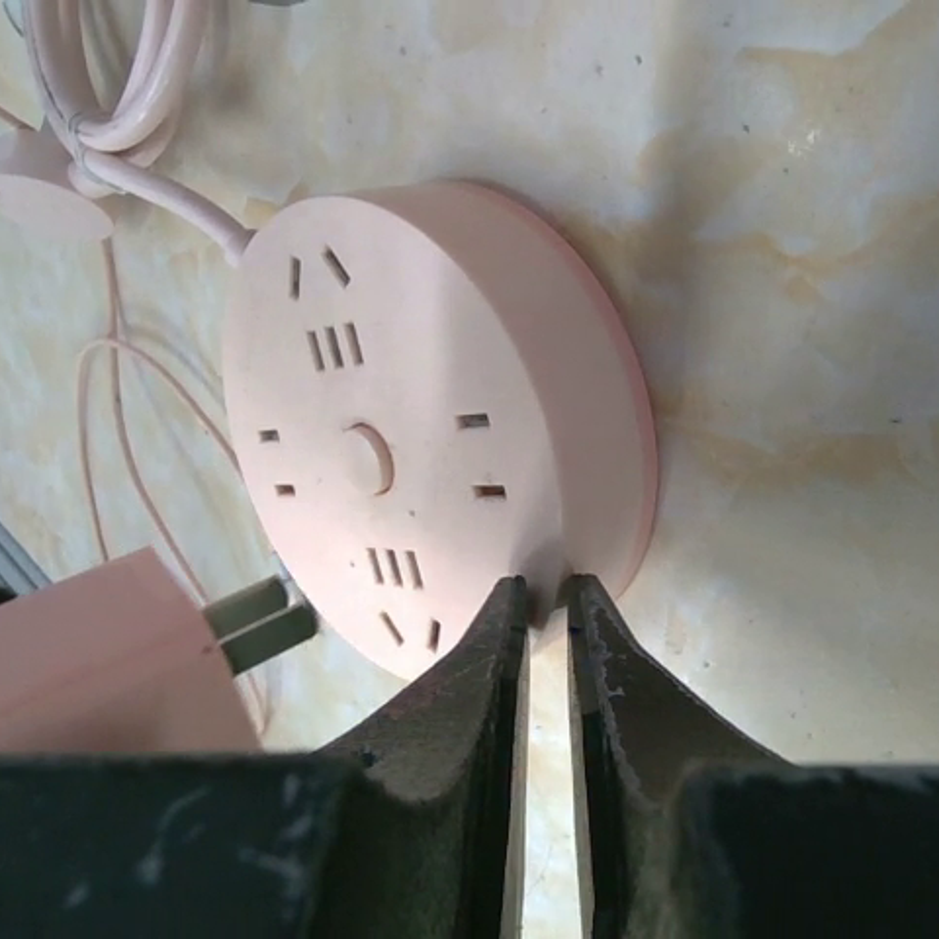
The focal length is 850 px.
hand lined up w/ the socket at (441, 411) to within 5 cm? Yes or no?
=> yes
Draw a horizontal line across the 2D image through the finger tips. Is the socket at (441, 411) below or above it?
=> Above.
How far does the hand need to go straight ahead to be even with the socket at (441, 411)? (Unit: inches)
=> Approx. 0.9 in.
